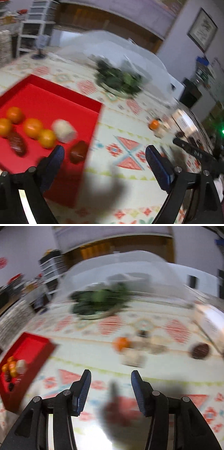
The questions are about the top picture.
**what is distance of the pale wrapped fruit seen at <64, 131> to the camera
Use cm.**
About 17.0 centimeters

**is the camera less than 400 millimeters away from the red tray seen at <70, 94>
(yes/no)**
Yes

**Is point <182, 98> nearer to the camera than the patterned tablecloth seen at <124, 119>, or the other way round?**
The patterned tablecloth seen at <124, 119>

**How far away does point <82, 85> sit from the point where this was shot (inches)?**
About 14.0 inches

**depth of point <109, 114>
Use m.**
About 0.314 meters

